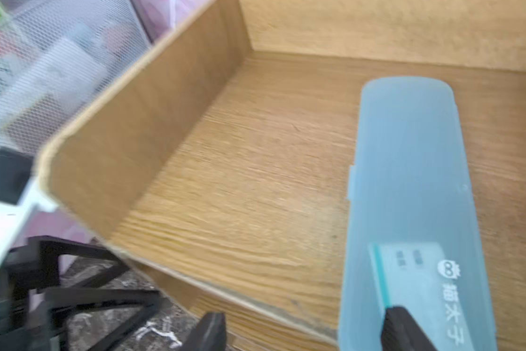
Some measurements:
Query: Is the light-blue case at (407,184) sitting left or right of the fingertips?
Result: Right.
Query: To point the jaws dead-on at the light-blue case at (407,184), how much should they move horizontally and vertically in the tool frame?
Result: 0.071m right; 0.025m down.
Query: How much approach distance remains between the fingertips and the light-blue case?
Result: 0.115m.
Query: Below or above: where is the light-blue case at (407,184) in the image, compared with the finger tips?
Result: Above.
